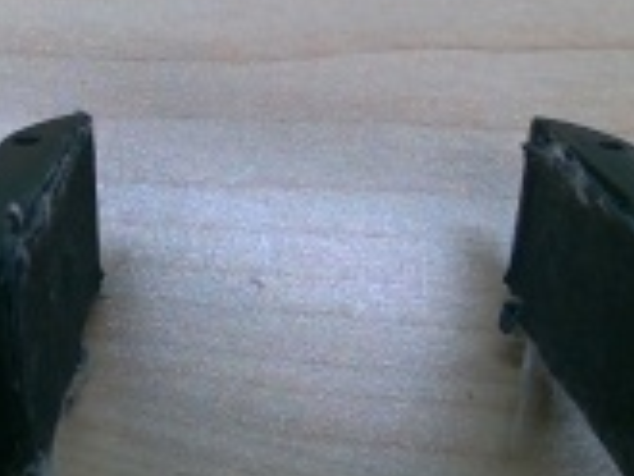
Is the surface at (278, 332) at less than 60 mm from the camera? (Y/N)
N
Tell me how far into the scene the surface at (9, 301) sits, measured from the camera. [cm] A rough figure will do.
6
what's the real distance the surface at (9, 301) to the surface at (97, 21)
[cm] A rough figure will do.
7
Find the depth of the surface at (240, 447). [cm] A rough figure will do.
10
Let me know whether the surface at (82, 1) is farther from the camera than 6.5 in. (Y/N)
N
